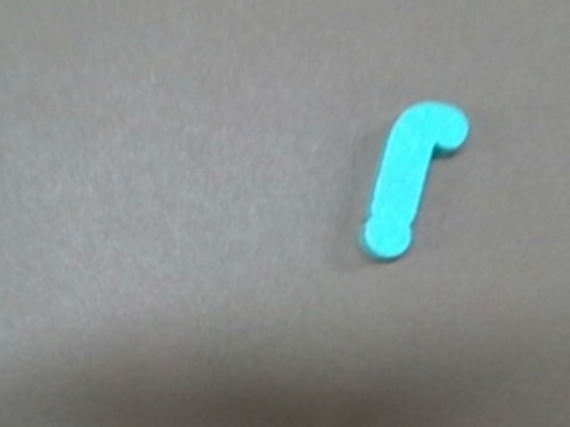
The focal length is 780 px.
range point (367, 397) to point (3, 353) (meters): 0.074
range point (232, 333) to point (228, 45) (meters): 0.059
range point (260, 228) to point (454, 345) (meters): 0.047
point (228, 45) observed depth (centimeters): 16.4
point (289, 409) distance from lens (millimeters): 157
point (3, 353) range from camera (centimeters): 15.3
